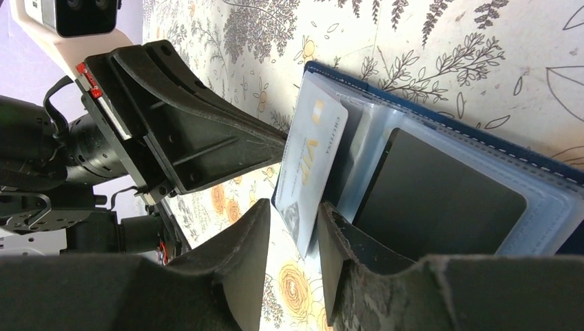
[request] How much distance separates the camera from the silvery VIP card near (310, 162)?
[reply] 15.4 cm
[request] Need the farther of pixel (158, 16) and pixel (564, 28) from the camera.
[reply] Pixel (158, 16)
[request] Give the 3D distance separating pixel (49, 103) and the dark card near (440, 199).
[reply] 25.4 cm
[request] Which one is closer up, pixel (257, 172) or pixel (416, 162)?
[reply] Pixel (416, 162)
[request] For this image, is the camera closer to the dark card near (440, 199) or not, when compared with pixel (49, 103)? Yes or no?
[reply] Yes
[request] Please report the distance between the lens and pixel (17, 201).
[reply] 24.2 cm
